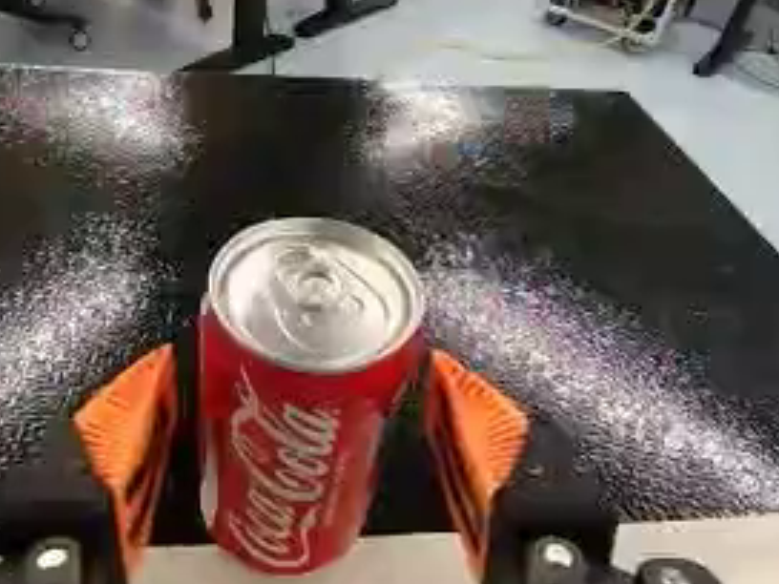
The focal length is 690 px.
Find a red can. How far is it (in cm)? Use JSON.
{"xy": [310, 442], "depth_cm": 16.8}
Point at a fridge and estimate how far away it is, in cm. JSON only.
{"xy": [591, 367], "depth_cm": 30.2}
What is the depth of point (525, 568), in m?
0.122
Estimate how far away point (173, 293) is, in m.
0.312
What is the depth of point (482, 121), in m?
0.458
